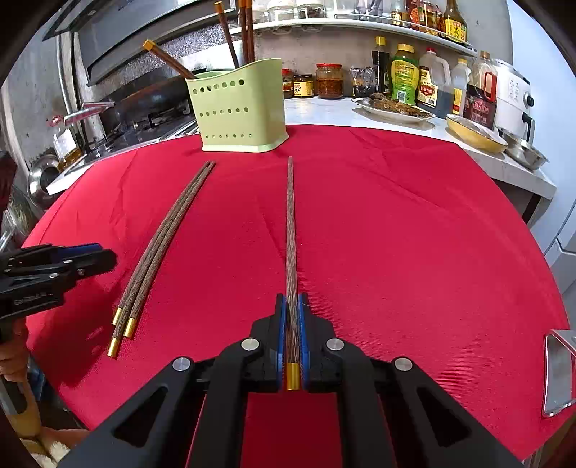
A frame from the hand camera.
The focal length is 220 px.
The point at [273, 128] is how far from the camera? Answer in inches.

around 11.6 inches

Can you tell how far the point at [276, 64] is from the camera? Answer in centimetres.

around 23.1 centimetres

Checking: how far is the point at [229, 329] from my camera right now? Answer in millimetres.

around 127 millimetres

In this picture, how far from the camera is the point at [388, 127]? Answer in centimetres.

around 38.3 centimetres

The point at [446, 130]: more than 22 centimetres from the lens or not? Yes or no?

yes

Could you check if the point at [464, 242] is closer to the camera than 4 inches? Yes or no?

no

